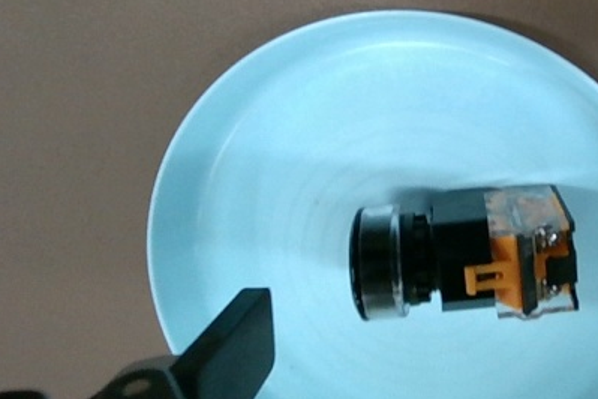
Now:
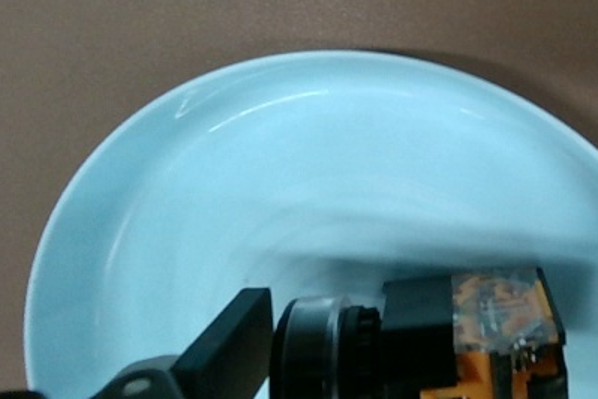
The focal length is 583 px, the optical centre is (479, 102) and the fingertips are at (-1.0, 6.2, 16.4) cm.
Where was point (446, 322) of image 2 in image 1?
[481, 218]
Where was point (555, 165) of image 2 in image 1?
[569, 104]
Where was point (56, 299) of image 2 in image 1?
[169, 217]
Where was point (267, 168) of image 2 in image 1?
[334, 109]
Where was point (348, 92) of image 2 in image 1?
[400, 46]
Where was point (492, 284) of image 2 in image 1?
[516, 196]
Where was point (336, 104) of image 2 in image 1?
[390, 56]
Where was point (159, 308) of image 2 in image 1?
[246, 224]
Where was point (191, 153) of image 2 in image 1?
[271, 99]
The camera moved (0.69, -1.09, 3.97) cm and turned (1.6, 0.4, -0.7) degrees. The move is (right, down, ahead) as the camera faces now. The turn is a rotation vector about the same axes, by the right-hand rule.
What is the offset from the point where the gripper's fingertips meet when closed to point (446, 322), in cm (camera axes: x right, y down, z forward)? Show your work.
Match in image 1: (481, 218)
Lens distortion: small
With the camera's turn undone = (481, 218) rotated by (-1.6, -0.4, 0.7) degrees = (475, 235)
Shift in y = 235 - 322 = -87 px
Pixels from centre = 235 - 102 = 133 px
Depth = (focal length * move down - pixels from centre * move ahead) / shift = (583 * (-1.09) - 133 * 3.97) / (-87) = (-635.47 - 528.01) / (-87) = -1163.48 / (-87) = 13.4 cm
Right of the camera = (x - centre x) * depth / focal length = (446 - 479) * 13.4 / 583 = -0.8 cm
Down from the camera = (y - centre y) * depth / focal length = (322 - 102) * 13.4 / 583 = 5.1 cm
Offset = (right, down, depth) - fingertips = (-0.8, 5.1, 13.4) - (-1.0, 6.2, 16.4) = (0.2, -1.1, -3.0) cm
Between the fingers? maybe
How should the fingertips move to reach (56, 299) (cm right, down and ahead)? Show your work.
Match in image 1: (169, 217)
Lens distortion: small
With the camera's turn undone = (169, 217) rotated by (-1.6, -0.4, 0.7) degrees = (160, 231)
Shift in x = 160 - 56 = 104 px
Pixels from centre = 160 - 479 = -319 px
Depth = (focal length * move right - pixels from centre * move ahead) / shift = (583 * 0.69 - (-319) * 3.97) / 104 = (402.27 - (-1266.43)) / 104 = 1668.7 / 104 = 16.0 cm
Right of the camera = (x - centre x) * depth / focal length = (56 - 479) * 16.0 / 583 = -11.6 cm
Down from the camera = (y - centre y) * depth / focal length = (299 - 102) * 16.0 / 583 = 5.4 cm
Offset = (right, down, depth) - fingertips = (-11.6, 5.4, 16.0) - (-1.0, 6.2, 16.4) = (-10.6, -0.8, -0.4) cm
Between the fingers? no
